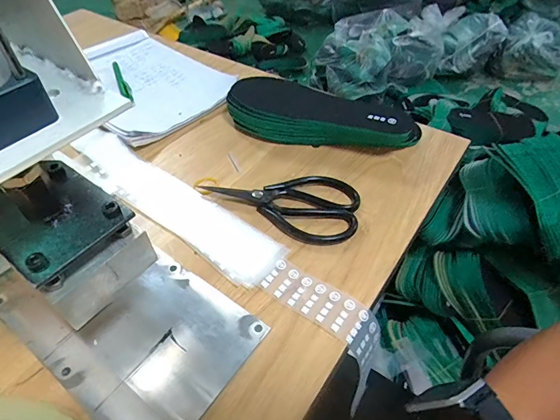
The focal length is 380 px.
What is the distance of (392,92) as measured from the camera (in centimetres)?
200.7

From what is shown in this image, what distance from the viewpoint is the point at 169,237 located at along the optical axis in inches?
16.72

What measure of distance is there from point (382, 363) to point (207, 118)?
2.451ft

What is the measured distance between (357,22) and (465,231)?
6.415ft

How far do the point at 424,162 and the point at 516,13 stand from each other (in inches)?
89.75

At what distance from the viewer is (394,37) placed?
212.9 cm

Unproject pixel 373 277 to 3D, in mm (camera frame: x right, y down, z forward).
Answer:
(95, 68, 385)

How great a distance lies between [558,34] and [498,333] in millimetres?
2228

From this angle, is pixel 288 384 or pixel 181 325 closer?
pixel 288 384

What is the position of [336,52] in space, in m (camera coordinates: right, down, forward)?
(0.281, -0.787, 1.889)

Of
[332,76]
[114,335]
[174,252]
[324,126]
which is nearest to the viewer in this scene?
[114,335]

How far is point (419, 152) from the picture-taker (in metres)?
0.514

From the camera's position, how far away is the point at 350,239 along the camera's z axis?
419 millimetres

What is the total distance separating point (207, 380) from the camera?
31.9cm

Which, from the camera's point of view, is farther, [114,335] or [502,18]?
[502,18]

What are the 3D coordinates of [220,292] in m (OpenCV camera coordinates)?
(-0.058, 0.081, 0.371)

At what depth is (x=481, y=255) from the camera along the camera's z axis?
31.99 inches

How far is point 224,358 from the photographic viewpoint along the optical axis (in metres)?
0.331

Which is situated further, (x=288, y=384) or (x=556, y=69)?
(x=556, y=69)

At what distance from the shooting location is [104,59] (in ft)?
2.302

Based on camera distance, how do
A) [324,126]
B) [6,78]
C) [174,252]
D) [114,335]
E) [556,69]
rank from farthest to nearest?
[556,69]
[324,126]
[174,252]
[114,335]
[6,78]

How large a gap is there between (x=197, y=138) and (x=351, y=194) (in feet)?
0.784

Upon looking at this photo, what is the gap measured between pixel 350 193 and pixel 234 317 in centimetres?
20.5
